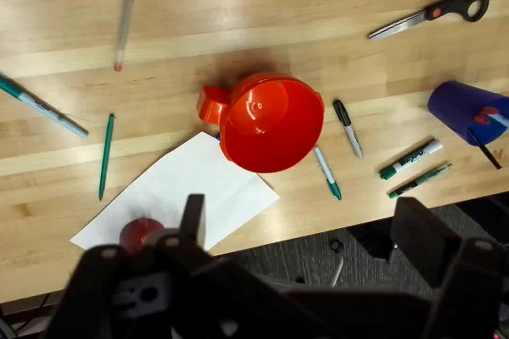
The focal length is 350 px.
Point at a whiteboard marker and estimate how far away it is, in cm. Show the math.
Position in the image: (412, 158)
Endpoints: (380, 176), (440, 142)
Apparent span = sqrt((440 - 380)^2 + (176 - 142)^2) = 69 px
True span: about 12.0 cm
Distance = focal length * true span / apparent span = 350 * 12.0 / 69 = 60.9 cm
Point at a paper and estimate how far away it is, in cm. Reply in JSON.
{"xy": [199, 169], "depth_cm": 54.2}
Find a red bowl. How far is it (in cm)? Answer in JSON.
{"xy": [272, 123], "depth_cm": 53.3}
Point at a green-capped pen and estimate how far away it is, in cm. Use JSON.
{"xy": [30, 99], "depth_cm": 42.6}
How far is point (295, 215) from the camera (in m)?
0.648
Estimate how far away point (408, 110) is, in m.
0.586
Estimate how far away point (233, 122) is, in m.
0.507
